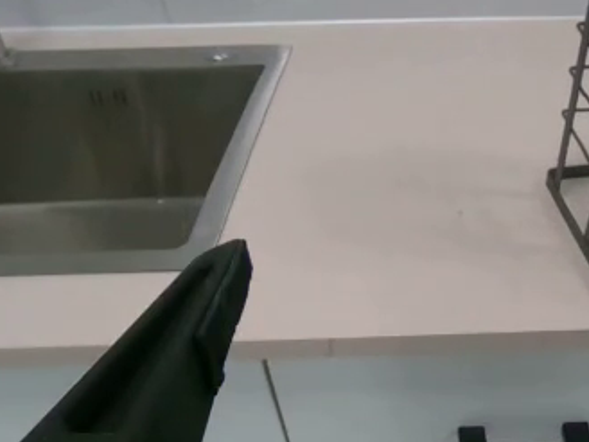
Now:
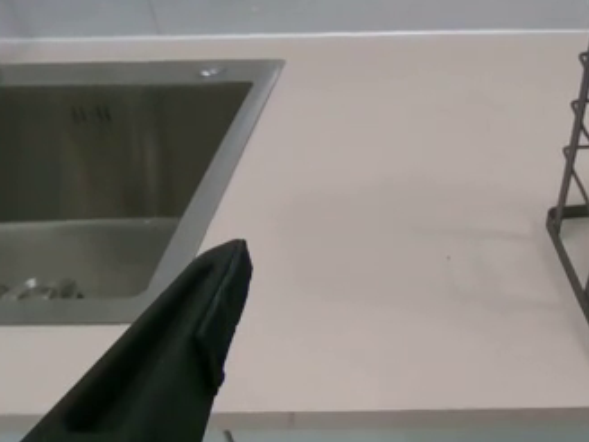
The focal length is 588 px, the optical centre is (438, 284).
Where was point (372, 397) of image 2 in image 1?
[397, 328]
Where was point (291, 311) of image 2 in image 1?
[317, 260]
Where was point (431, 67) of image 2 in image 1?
[430, 51]
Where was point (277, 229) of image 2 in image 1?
[297, 191]
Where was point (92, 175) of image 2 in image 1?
[107, 156]
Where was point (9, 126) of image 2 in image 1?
[28, 109]
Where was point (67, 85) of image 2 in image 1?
[85, 69]
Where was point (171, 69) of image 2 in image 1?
[183, 54]
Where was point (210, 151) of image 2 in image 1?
[223, 131]
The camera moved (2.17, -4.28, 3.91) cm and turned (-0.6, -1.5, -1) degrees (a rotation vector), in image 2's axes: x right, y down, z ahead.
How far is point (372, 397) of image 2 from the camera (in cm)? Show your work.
In image 1: (397, 328)
Lens distortion: small
With the camera's turn undone = (397, 328) rotated by (0.6, 1.5, 1) degrees = (412, 321)
Shift in y = 321 - 397 = -76 px
Pixels from centre = 321 - 284 = 37 px
Depth = (focal length * move down - pixels from centre * move ahead) / shift = (588 * (-4.28) - 37 * 3.91) / (-76) = (-2516.64 - 144.67) / (-76) = -2661.31 / (-76) = 35.0 cm
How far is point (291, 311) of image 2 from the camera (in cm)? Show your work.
In image 1: (317, 260)
Lens distortion: small
With the camera's turn undone = (317, 260) rotated by (0.6, 1.5, 1) degrees = (333, 252)
Shift in y = 252 - 311 = -59 px
Pixels from centre = 252 - 284 = -32 px
Depth = (focal length * move down - pixels from centre * move ahead) / shift = (588 * (-4.28) - (-32) * 3.91) / (-59) = (-2516.64 - (-125.12)) / (-59) = -2391.52 / (-59) = 40.5 cm
